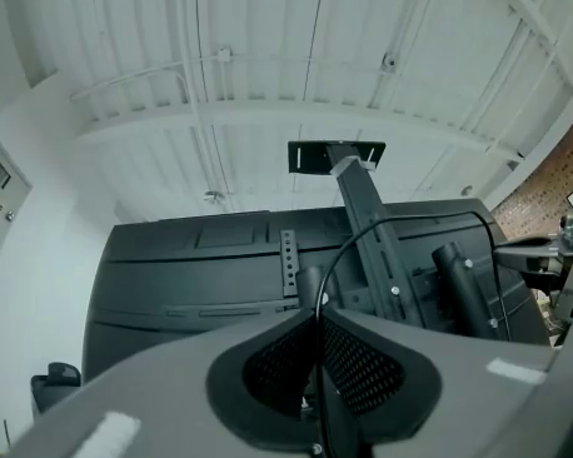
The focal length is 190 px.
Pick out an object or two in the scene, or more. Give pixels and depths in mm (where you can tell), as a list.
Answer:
- thin black cable (415, 218)
- screen stand (379, 258): 259 mm
- black screen (190, 270): 357 mm

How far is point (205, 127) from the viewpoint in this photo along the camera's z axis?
1.388m

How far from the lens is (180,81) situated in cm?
106.4

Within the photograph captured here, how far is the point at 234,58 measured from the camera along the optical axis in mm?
975

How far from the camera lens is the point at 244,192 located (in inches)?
83.37

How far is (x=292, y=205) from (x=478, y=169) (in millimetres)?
2890

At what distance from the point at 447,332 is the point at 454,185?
3.239m

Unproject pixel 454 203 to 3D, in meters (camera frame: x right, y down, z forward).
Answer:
(0.523, -0.075, 0.451)

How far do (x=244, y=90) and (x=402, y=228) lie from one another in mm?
1415

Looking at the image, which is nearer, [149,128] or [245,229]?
[245,229]

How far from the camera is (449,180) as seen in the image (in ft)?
6.954

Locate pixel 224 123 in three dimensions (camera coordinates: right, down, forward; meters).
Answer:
(-0.458, -0.743, 1.221)

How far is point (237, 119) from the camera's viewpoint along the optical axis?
1208 millimetres

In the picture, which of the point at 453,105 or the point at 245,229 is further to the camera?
the point at 453,105

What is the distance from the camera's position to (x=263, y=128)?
146.7 centimetres

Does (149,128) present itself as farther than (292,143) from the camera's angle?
Yes

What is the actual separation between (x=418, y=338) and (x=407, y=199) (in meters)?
3.031

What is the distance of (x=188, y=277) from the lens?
0.349m
